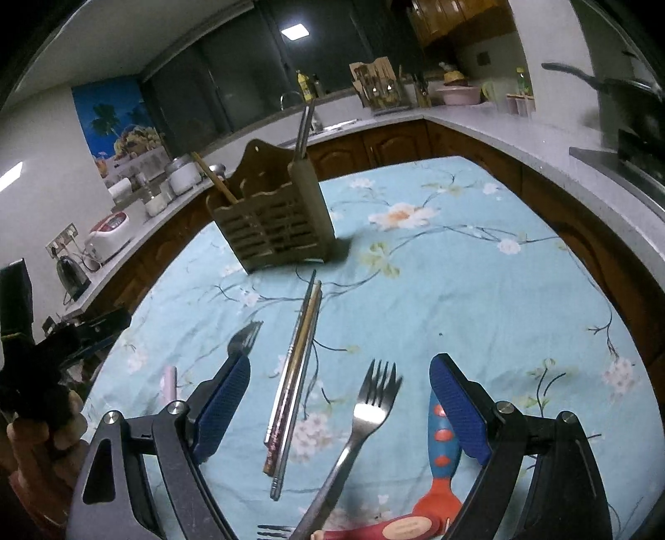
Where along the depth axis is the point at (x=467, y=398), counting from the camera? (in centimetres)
Around 7.5 cm.

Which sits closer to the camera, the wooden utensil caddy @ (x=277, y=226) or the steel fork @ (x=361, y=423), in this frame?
The steel fork.

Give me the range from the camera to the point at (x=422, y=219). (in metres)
Around 0.364 m.

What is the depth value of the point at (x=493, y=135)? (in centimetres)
Around 48.3 cm.

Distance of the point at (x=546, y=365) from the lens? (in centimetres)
Around 14.8 cm.

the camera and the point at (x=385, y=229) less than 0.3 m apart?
No.

